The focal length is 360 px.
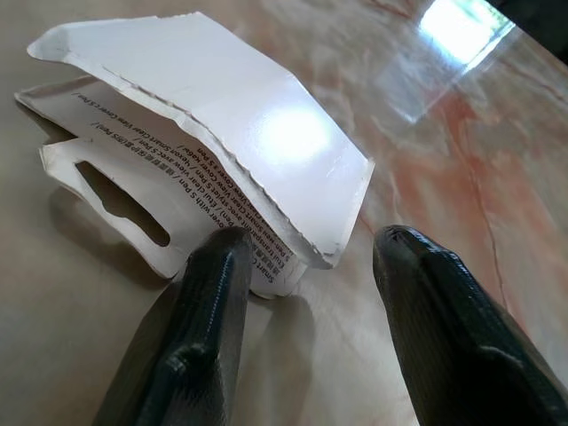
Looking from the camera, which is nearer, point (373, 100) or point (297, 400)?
point (297, 400)

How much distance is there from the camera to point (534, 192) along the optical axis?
24.3 centimetres

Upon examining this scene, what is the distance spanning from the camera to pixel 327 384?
10.5cm

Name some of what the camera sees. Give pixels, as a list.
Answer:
- torn white card (230, 134)

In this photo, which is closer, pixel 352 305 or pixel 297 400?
pixel 297 400

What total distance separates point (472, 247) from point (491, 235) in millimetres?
22

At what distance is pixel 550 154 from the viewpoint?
0.296 metres

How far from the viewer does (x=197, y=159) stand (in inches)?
4.24

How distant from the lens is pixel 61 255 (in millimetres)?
91

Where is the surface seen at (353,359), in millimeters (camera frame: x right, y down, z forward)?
(21, 47, 114)

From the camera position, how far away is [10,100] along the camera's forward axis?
0.350 ft

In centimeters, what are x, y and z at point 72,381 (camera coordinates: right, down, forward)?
(-4.7, 3.7, 7.8)

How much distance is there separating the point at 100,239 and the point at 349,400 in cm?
8.4

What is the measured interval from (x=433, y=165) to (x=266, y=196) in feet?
0.428

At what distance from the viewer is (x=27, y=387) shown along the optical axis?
2.94 inches

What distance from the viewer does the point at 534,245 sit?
20.3 centimetres

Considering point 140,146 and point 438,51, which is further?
point 438,51

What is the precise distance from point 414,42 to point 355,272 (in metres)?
0.248
